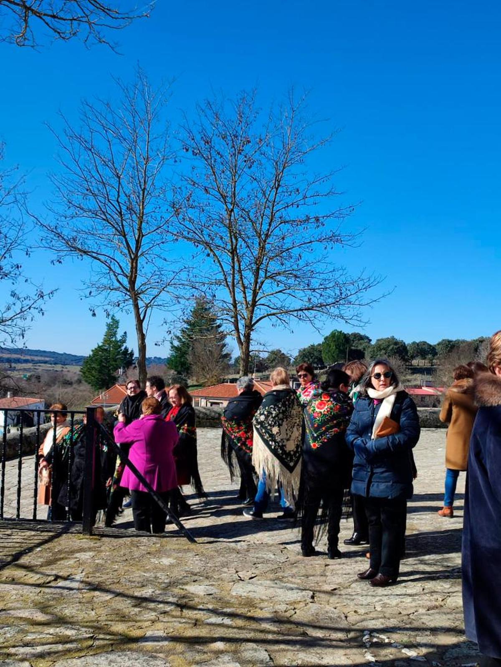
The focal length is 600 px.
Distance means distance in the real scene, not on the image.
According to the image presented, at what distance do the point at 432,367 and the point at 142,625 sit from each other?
238 feet

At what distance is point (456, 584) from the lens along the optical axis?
171 inches

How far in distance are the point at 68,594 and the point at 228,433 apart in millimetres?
3571

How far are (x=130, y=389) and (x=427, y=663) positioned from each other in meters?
5.40

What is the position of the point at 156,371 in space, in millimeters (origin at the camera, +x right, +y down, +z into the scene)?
(-11144, 4522, 70625)

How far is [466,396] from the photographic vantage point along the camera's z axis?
636 cm

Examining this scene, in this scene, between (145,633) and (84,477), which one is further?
(84,477)

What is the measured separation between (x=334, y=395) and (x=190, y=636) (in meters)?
2.64

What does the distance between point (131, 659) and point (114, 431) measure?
3937 millimetres

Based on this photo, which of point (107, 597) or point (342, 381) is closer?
point (107, 597)

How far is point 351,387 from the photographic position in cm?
679

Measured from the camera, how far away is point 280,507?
7.64 m

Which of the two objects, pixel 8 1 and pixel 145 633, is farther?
pixel 8 1

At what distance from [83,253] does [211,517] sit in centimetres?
979

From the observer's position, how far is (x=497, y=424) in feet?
7.84

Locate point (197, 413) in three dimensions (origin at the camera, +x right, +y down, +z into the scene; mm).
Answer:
(-1375, 2065, 15414)

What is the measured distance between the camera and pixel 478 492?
2496 millimetres

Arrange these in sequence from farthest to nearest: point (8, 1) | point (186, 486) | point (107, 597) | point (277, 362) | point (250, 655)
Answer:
point (277, 362), point (186, 486), point (8, 1), point (107, 597), point (250, 655)

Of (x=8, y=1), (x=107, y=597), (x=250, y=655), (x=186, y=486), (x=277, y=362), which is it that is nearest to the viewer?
(x=250, y=655)

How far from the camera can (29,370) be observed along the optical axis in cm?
2511

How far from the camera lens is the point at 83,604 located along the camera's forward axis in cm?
385

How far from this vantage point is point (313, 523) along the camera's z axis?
17.5 ft

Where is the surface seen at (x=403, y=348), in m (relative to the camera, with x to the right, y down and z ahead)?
(18.62, 1.80, 72.62)
